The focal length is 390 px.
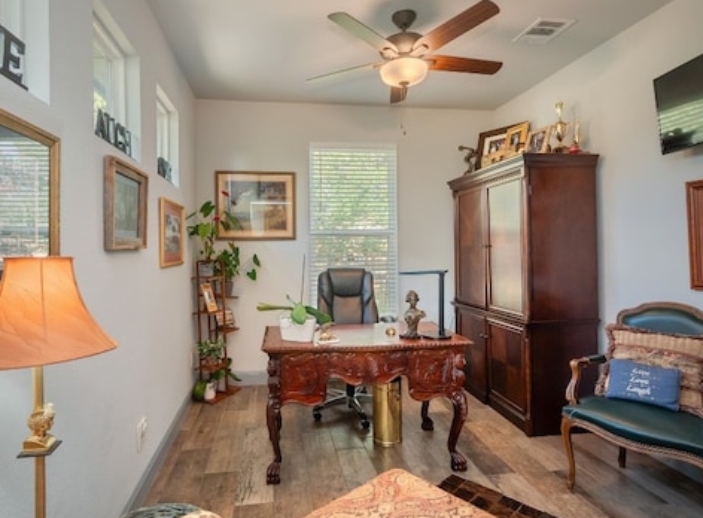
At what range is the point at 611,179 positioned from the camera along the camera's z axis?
302 centimetres

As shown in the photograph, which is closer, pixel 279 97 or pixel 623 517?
pixel 623 517

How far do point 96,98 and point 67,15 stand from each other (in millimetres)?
460

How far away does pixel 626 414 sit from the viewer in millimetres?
2132

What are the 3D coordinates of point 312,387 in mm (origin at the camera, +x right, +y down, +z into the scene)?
(-243, 760, 2301)

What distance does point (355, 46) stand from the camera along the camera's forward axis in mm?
2937

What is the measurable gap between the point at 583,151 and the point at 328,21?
221 centimetres

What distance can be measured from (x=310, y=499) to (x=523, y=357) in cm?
185

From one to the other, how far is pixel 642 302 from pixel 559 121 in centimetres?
152

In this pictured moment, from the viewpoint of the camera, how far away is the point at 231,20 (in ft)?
8.44

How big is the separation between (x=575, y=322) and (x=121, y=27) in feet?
11.6

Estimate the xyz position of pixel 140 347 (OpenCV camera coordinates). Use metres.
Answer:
(-1.23, 0.51, 2.19)

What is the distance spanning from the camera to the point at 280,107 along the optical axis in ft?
13.4

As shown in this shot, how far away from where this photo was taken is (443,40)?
2.27m

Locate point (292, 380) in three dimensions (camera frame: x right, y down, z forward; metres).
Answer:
(-0.36, 0.71, 2.29)

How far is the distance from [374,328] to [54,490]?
2.01 metres

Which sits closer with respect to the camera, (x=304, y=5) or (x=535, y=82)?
(x=304, y=5)

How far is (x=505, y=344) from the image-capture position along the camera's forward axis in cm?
326

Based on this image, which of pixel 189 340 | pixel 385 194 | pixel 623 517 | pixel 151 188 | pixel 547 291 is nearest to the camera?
pixel 623 517

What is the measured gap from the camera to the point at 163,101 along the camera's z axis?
2.92 meters

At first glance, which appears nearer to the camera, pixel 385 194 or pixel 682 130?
pixel 682 130

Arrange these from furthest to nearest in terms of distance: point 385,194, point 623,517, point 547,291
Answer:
point 385,194
point 547,291
point 623,517

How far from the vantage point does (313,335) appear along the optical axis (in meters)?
2.43
